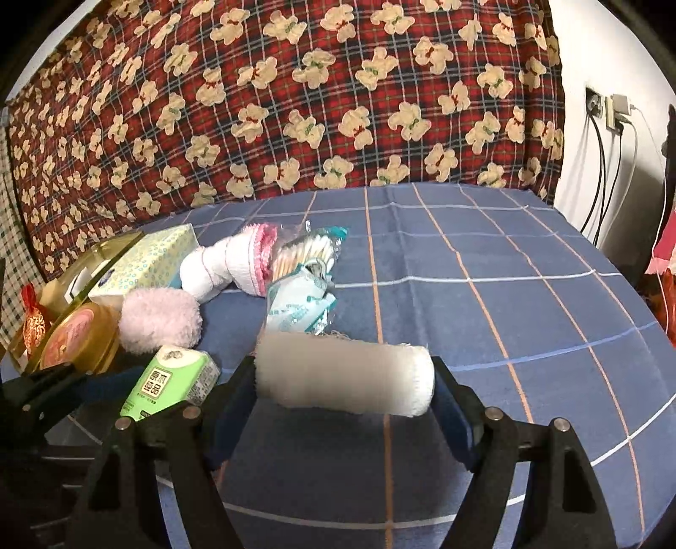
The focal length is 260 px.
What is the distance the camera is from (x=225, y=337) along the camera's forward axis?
19.2 centimetres

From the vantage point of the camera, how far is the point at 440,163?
41.5 centimetres

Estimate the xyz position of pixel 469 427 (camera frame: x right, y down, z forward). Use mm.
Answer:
(41, 44, 67)

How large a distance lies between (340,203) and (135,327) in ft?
1.10

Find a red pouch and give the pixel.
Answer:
[31,323]

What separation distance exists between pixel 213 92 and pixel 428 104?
1.236 feet

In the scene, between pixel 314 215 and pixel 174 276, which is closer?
pixel 174 276

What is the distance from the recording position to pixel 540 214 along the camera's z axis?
0.32m

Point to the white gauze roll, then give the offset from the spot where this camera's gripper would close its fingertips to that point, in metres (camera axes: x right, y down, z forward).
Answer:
[344, 374], offset (0.000, -0.004, -0.032)

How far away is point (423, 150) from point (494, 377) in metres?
0.41

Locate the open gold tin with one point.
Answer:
[78,270]

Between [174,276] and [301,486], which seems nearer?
[301,486]

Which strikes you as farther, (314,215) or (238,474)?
(314,215)

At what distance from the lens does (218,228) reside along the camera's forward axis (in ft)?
1.22

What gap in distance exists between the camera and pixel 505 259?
0.777 feet

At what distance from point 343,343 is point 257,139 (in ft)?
1.43

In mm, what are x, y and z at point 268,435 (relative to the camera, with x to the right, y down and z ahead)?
(-41, 83, 128)

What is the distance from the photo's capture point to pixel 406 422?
0.13 m

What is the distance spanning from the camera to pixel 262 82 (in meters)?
0.32

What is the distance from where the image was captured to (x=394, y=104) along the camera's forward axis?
13.98 inches
